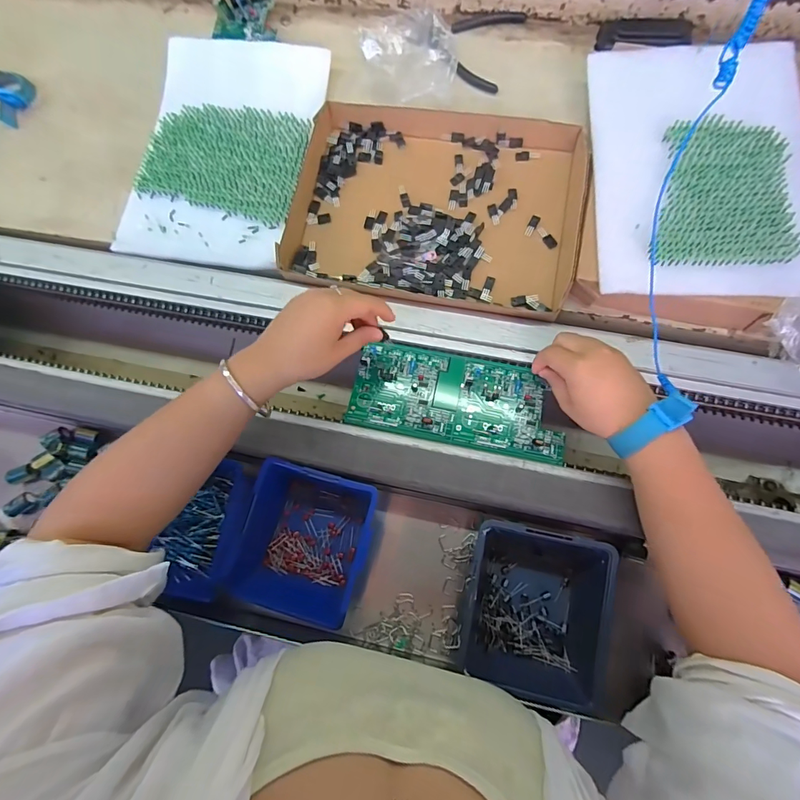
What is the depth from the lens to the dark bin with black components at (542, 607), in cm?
37.7
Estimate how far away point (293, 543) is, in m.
0.37
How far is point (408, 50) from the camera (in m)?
0.48
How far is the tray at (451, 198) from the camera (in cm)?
47.1
